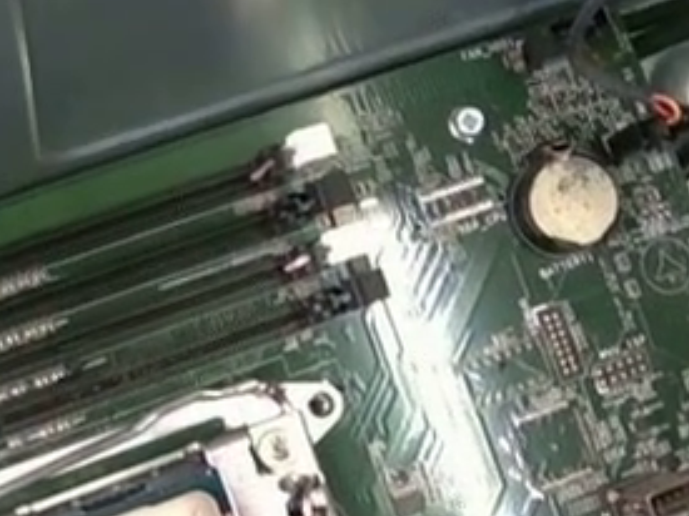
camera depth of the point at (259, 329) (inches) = 8.1
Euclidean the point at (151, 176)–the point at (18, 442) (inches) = 2.4
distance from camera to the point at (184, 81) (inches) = 7.3
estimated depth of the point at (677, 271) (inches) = 9.3
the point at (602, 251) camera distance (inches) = 9.1
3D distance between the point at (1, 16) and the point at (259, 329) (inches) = 3.8
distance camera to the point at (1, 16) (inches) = 4.9
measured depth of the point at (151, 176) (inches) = 8.1
